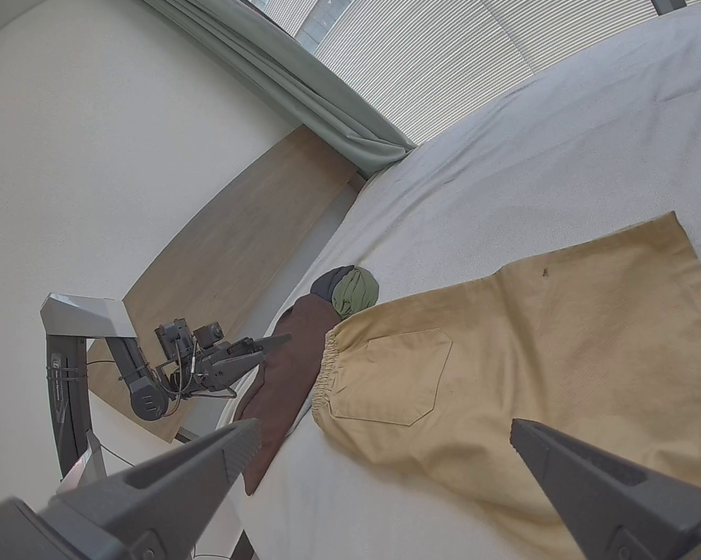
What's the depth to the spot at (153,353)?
79 cm

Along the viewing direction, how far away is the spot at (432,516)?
18 cm

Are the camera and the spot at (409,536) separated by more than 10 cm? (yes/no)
Yes

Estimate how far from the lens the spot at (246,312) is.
99 cm

